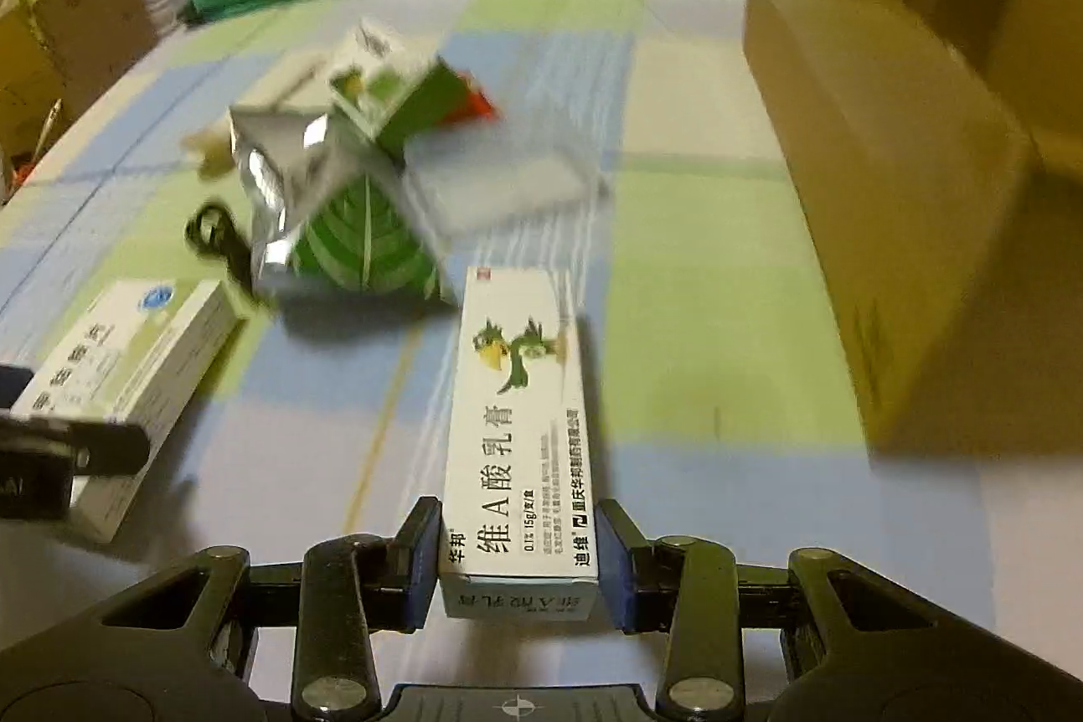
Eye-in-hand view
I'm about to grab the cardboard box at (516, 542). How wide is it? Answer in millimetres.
About 33 millimetres across.
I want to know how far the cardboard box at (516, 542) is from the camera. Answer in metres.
That's 0.130 metres.
